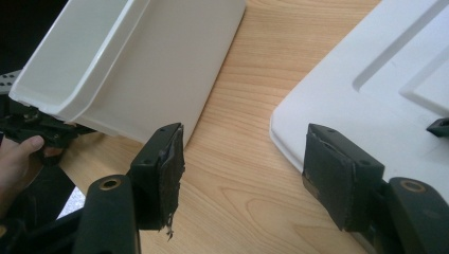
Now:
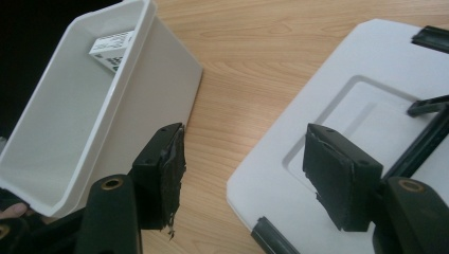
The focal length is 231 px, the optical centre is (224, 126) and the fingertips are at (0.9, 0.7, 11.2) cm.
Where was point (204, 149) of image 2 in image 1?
[242, 88]
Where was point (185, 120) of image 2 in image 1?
[221, 59]
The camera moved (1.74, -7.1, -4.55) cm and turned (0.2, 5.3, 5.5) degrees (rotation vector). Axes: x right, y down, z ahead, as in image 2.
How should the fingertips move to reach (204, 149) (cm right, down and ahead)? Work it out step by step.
Same point in image 1: (242, 88)
Lens distortion: small
Corrected for the turn = (242, 88) rotated by (-0.2, -5.3, -5.5) degrees = (217, 88)
Shift in y = 88 - 149 = -61 px
Pixels from centre = 88 - 126 = -38 px
Depth = (focal length · move down - pixels from centre · move ahead) / shift = (231 · (-7.1) - (-38) · (-4.55)) / (-61) = (-1640.1 - 172.9) / (-61) = -1813 / (-61) = 29.7 cm
Right of the camera = (x - centre x) · depth / focal length = (204 - 224) · 29.7 / 231 = -2.6 cm
Down from the camera = (y - centre y) · depth / focal length = (149 - 126) · 29.7 / 231 = 3.0 cm
From the fingertips = (right, down, depth) - fingertips = (-2.6, 3.0, 29.7) - (0.9, 0.7, 11.2) = (-3.5, 2.3, 18.5) cm
Would closing now pinch that exact spot? no
